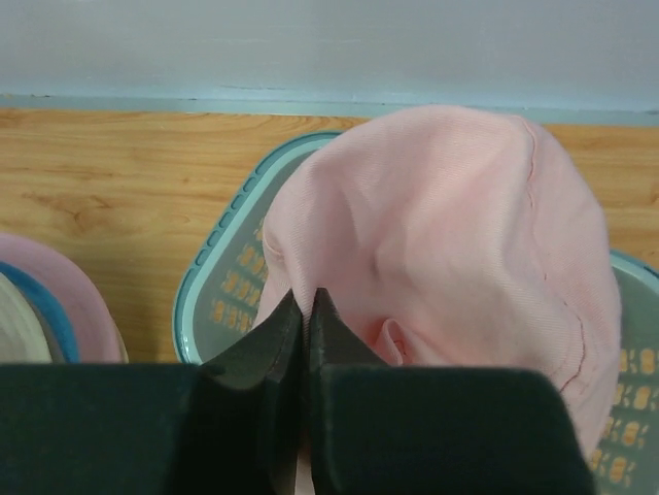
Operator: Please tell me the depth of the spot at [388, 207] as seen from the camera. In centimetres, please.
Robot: Roughly 15 cm
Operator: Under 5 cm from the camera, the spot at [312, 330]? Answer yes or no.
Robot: No
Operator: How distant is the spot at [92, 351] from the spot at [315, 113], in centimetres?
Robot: Roughly 35 cm
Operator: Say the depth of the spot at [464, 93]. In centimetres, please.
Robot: Roughly 47 cm
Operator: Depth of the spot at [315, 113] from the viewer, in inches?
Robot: Roughly 20 in
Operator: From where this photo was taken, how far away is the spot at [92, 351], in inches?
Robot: Roughly 13 in
